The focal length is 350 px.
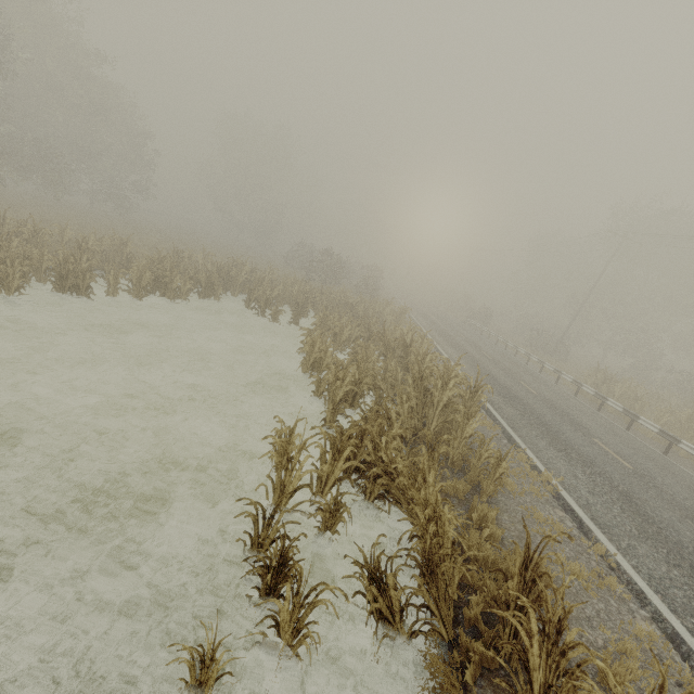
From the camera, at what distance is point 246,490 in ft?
21.1

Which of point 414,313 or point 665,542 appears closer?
point 665,542

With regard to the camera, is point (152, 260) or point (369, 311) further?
point (369, 311)

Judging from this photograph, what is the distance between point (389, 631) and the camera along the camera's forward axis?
13.9 ft

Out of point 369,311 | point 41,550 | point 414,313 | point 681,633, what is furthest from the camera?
point 414,313

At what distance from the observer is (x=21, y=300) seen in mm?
11070

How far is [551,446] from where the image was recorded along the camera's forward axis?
10.4m

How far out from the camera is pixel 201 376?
10.2 metres

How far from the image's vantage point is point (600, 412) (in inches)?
697

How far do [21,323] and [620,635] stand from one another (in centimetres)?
1484

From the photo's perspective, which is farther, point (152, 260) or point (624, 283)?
point (624, 283)

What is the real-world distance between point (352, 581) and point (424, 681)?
5.91ft

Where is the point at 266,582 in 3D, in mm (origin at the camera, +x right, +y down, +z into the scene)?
(-939, 2743, 4035)

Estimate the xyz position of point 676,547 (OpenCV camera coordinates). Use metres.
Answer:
(6.64, 4.04, 7.00)

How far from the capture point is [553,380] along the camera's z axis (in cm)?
2286

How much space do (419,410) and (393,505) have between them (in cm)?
312

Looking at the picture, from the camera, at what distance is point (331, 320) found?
666 inches

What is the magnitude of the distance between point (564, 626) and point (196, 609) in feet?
13.3

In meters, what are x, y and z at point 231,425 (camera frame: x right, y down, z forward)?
(-2.75, 1.87, 8.27)

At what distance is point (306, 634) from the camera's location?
3.50 meters

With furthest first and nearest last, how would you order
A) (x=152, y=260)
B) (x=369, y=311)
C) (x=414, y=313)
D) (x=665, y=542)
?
(x=414, y=313)
(x=369, y=311)
(x=152, y=260)
(x=665, y=542)

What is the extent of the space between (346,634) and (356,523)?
6.57 ft
